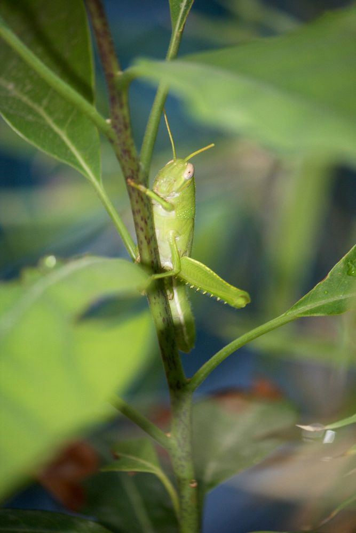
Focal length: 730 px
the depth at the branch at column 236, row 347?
About 6.0 in from the camera.
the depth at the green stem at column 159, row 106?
About 5.8 in from the camera.
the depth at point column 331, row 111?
About 4.4 in from the camera.
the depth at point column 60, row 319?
About 4.8 in from the camera.
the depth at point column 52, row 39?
About 6.1 in from the camera.
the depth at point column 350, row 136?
About 4.3 in from the camera.
